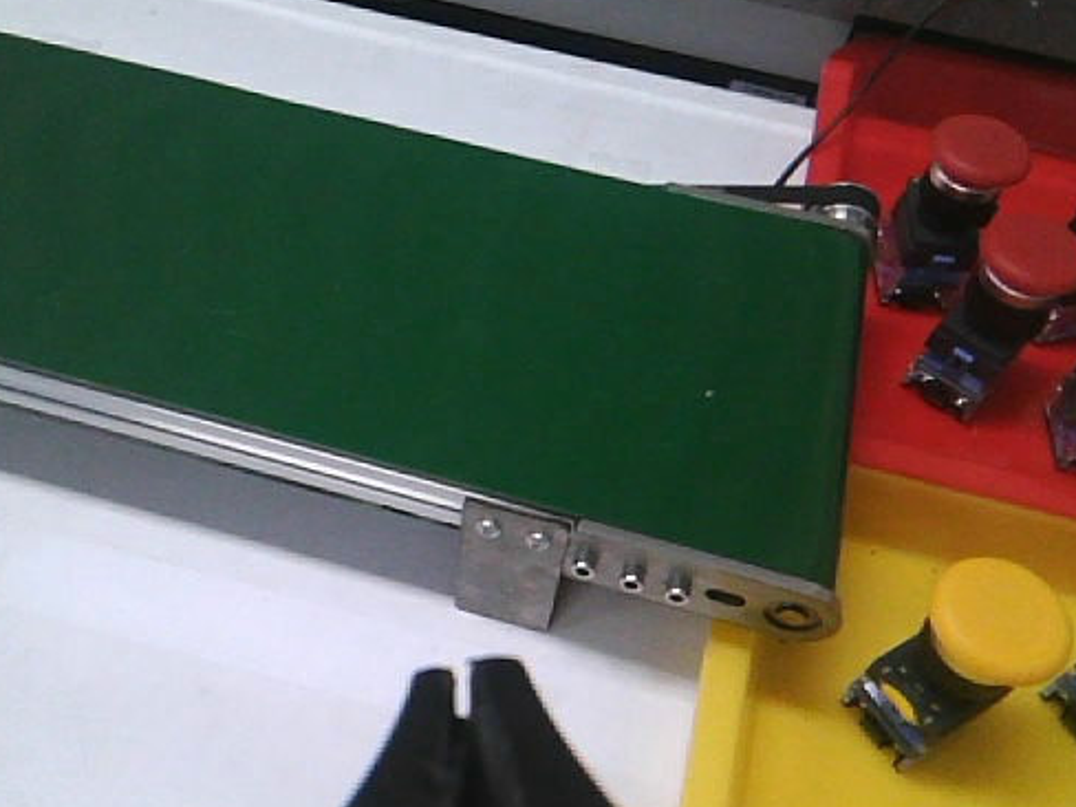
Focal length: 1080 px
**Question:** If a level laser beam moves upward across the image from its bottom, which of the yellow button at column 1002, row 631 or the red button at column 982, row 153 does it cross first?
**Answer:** The yellow button.

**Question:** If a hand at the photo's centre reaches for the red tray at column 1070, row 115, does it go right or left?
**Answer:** Right.

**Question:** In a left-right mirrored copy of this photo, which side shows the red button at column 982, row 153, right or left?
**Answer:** Left.

